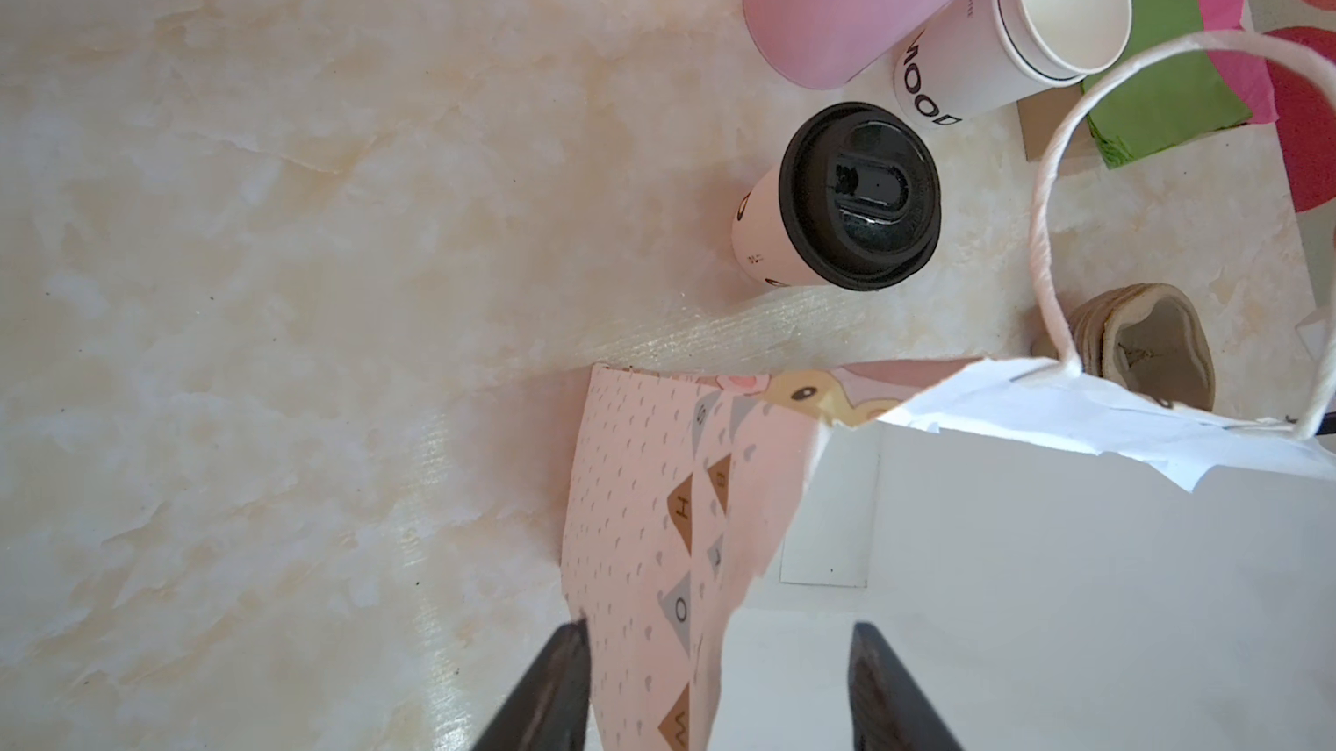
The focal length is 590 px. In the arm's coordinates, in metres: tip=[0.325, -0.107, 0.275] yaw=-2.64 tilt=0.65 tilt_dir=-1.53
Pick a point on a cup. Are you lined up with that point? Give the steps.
Cup: at (1037, 24)
Where the gripper would land if it went straight down: (564, 457)
Offset right in the image: about 0.238 m
Offset up in the image: about 0.223 m
Image right, in the arm's axes = (cos(yaw), sin(yaw)) = (cos(-2.64), sin(-2.64)) = (-0.877, -0.481)
Image up, in the arm's axes = (-sin(yaw), cos(yaw)) = (0.481, -0.877)
Move = offset right * image right + offset up * image up = 0.238 * (-0.877, -0.481) + 0.223 * (0.481, -0.877) = (-0.101, -0.310) m
Target = tip + move = (0.325, -0.107) + (-0.101, -0.310) = (0.224, -0.417) m
Length of the move = sqrt((-0.101)^2 + (-0.310)^2) = 0.326 m
Lined up (within 0.02 m)? 0.326 >= 0.02, so no
